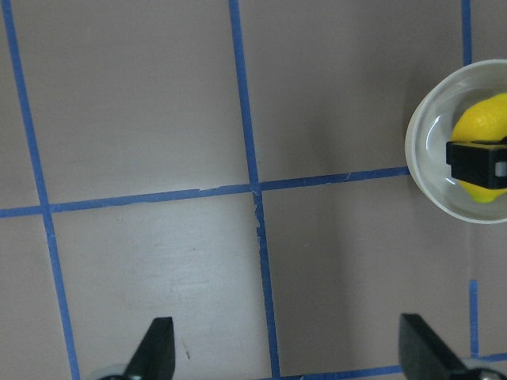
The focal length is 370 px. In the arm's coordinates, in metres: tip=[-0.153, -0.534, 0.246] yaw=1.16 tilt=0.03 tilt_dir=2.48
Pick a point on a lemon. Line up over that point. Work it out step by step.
Lemon: at (483, 122)
Where the gripper would land: (266, 222)
Offset right in the image ≈ 0.196 m
Offset up in the image ≈ 0.102 m
Image right, in the arm's axes = (cos(yaw), sin(yaw)) = (cos(1.16), sin(1.16)) = (0.399, 0.917)
Image up, in the arm's axes = (-sin(yaw), cos(yaw)) = (-0.917, 0.399)
Move = offset right * image right + offset up * image up = 0.196 * (0.399, 0.917) + 0.102 * (-0.917, 0.399) = (-0.015, 0.220) m
Target = tip + move = (-0.153, -0.534) + (-0.015, 0.220) = (-0.168, -0.314) m
Length of the move = sqrt((-0.015)^2 + 0.220^2) = 0.221 m
Already lined up (within 0.02 m)? 0.221 >= 0.02, so no
